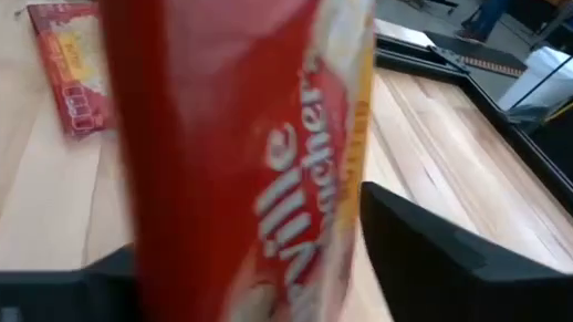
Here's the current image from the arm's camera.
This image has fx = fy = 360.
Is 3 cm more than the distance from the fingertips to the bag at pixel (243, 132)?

No

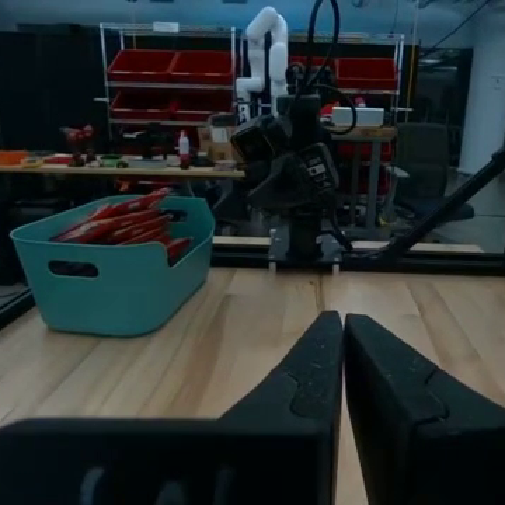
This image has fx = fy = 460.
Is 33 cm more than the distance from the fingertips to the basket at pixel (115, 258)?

No

